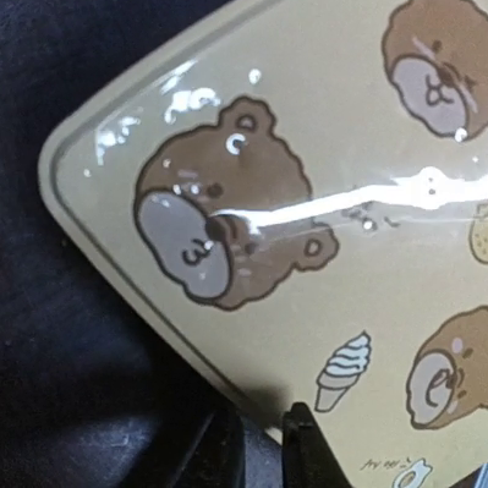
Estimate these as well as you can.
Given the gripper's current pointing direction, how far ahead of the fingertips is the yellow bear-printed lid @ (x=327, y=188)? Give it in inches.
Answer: 0.6 inches
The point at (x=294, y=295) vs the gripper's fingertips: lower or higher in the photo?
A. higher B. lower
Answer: A
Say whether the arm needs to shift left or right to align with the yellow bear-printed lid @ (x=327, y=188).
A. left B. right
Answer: B
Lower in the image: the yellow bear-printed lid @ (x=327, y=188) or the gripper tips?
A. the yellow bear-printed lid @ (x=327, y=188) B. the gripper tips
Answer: B
